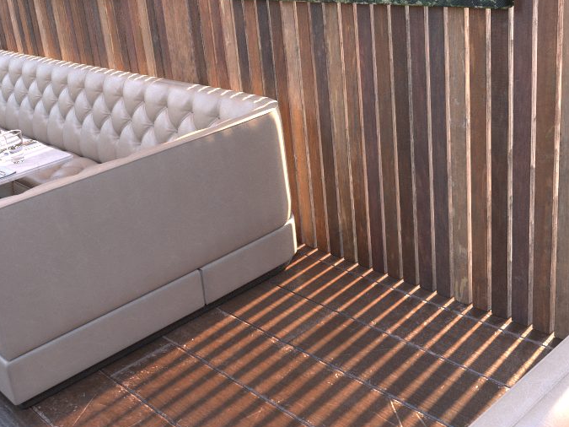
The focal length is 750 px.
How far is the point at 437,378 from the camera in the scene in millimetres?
2973

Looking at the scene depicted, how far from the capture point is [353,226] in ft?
12.5

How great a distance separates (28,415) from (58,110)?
9.03 ft

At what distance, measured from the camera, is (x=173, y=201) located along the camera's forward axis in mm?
3256

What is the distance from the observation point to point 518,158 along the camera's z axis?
2965 mm

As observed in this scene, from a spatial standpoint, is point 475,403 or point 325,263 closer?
point 475,403

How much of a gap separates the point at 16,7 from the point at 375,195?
3694 mm

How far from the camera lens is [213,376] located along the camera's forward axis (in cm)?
311

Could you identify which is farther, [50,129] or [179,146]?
[50,129]

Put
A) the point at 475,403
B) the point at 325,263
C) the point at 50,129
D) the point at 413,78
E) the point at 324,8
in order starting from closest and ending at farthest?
the point at 475,403, the point at 413,78, the point at 324,8, the point at 325,263, the point at 50,129

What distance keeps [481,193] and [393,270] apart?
0.72m

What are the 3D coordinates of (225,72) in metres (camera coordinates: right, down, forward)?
(-0.33, -0.79, 4.12)

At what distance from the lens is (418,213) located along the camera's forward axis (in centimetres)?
345

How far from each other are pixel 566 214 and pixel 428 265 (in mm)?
778

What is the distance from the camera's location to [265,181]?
142 inches

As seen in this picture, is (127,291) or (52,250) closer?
(52,250)

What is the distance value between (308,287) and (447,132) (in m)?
1.06

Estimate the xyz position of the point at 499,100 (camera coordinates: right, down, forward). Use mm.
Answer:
(844, -443, 2933)

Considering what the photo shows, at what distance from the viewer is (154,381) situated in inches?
123

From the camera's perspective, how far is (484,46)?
2893 millimetres

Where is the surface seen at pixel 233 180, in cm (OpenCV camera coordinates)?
(-24, -16, 347)

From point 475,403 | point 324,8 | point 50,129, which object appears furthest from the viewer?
point 50,129

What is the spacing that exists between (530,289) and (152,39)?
8.80 ft
